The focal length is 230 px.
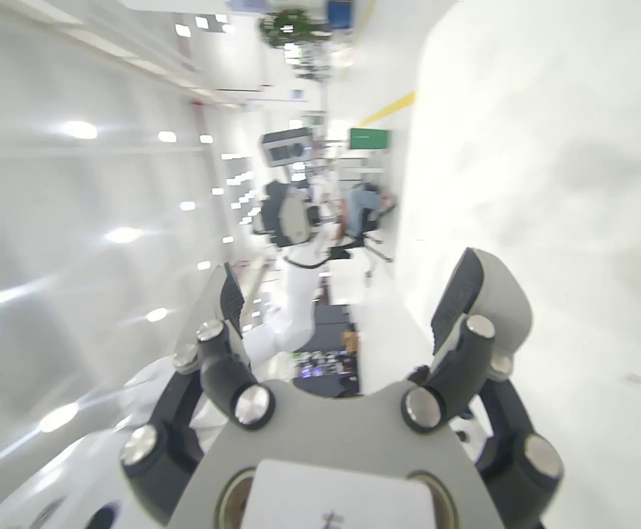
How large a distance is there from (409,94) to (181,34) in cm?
668.6

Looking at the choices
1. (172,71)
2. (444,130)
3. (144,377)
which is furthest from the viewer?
(172,71)

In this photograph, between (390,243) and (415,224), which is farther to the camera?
(390,243)

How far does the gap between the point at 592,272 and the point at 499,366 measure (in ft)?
0.647

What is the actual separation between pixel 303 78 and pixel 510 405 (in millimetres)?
7998

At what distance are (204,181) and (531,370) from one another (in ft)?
25.584

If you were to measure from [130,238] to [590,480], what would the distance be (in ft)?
19.461

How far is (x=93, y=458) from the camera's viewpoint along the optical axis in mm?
294

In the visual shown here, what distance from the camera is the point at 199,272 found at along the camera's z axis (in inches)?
240.92

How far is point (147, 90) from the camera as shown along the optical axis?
4.913 metres

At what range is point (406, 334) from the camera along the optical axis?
93.75 inches

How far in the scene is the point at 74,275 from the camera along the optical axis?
341.4 centimetres

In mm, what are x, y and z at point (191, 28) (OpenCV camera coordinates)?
(-3647, -5377, 5468)

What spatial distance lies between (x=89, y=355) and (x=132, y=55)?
17.103 feet

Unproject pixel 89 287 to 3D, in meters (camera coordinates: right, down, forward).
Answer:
(-4.040, 0.641, 3.602)

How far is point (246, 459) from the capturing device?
0.050 meters

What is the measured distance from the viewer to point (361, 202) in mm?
2528

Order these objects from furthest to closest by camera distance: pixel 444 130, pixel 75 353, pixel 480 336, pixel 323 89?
pixel 323 89, pixel 75 353, pixel 444 130, pixel 480 336

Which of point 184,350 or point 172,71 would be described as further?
point 172,71

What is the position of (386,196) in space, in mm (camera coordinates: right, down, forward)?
(578, -625, 2743)

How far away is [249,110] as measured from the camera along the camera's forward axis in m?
6.714

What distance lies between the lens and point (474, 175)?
1.047 feet
